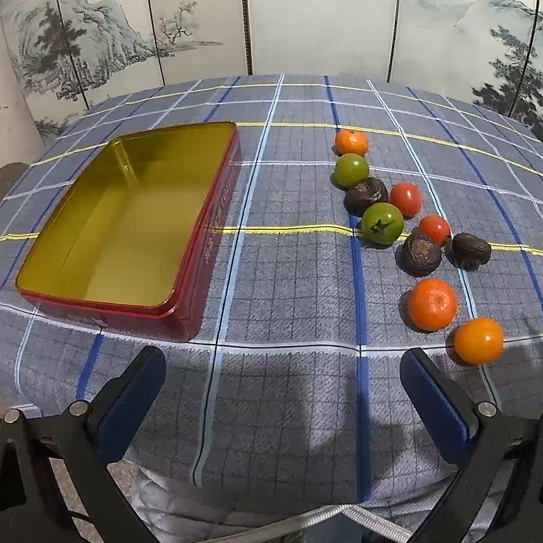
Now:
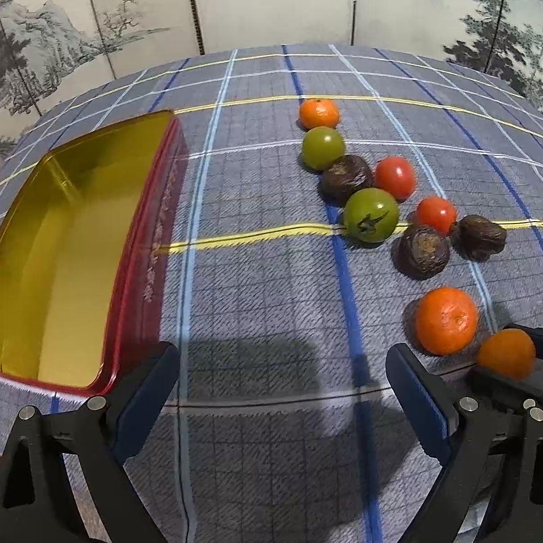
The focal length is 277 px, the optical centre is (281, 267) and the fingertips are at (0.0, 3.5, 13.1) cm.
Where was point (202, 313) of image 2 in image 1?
[246, 278]
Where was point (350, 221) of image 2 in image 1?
[366, 225]
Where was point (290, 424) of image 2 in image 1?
[305, 362]
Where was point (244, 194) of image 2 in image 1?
[286, 198]
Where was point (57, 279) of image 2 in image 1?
[107, 252]
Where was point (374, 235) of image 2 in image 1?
[383, 237]
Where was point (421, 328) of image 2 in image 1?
[411, 308]
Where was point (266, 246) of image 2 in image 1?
[301, 237]
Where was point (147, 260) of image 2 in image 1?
[210, 232]
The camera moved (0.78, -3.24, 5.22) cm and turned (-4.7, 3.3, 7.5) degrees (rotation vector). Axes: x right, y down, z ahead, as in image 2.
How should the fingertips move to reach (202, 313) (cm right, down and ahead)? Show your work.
In image 1: (246, 278)
Lens distortion: small
With the camera's turn undone = (246, 278) rotated by (4.7, -3.3, -7.5) degrees = (230, 261)
Disparity in y = 261 − 313 = -52 px
Pixels from centre = 261 − 267 = -6 px
Depth = (focal length × move down − pixels from centre × move ahead) / disparity = (277 × (-3.24) − (-6) × 5.22) / (-52) = (-897.48 − (-31.32)) / (-52) = -866.16 / (-52) = 16.7 cm
Right of the camera ≈ -5.0 cm
Down from the camera ≈ 2.8 cm
From the fingertips = (right, down, depth) − fingertips = (-5.0, 2.8, 16.7) − (0.0, 3.5, 13.1) = (-5.0, -0.7, 3.6) cm
If I closed now, would that point be between the fingertips? no
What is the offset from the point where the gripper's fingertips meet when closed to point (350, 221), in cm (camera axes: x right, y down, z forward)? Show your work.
In image 1: (366, 225)
Lens distortion: small
With the camera's turn undone = (366, 225) rotated by (4.7, -3.3, -7.5) degrees = (343, 192)
Disparity in y = 192 − 221 = -29 px
Pixels from centre = 192 − 267 = -75 px
Depth = (focal length × move down − pixels from centre × move ahead) / disparity = (277 × (-3.24) − (-75) × 5.22) / (-29) = (-897.48 − (-391.5)) / (-29) = -505.98 / (-29) = 17.4 cm
Right of the camera ≈ 4.5 cm
Down from the camera ≈ -3.0 cm
From the fingertips = (right, down, depth) − fingertips = (4.5, -3.0, 17.4) − (0.0, 3.5, 13.1) = (4.5, -6.5, 4.3) cm
If I closed now, would that point be between the fingertips? no
